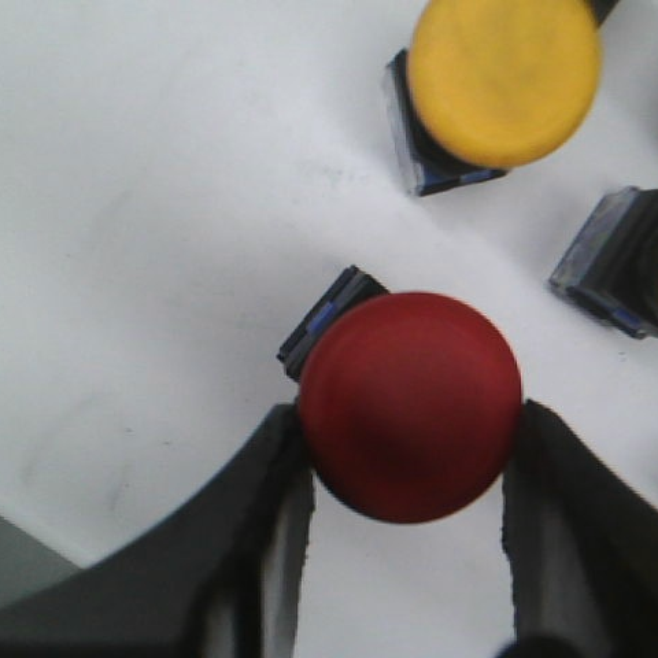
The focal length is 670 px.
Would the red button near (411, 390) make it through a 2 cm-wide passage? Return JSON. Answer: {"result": false}
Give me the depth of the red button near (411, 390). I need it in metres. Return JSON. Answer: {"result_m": 0.12}
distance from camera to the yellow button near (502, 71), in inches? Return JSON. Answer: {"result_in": 5}
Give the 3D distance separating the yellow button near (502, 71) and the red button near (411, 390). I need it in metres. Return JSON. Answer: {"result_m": 0.06}
